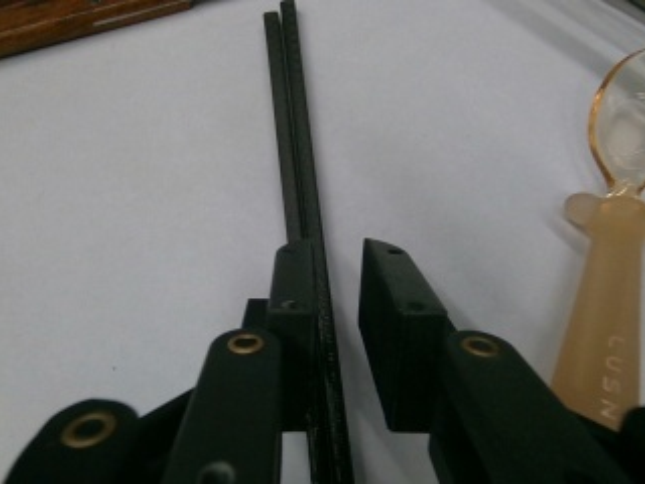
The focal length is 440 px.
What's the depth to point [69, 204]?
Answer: ~14.3cm.
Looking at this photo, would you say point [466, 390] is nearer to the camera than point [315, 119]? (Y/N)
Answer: Y.
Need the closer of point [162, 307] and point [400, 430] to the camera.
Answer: Point [400, 430].
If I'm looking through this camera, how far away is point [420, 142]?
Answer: ~14.7cm.
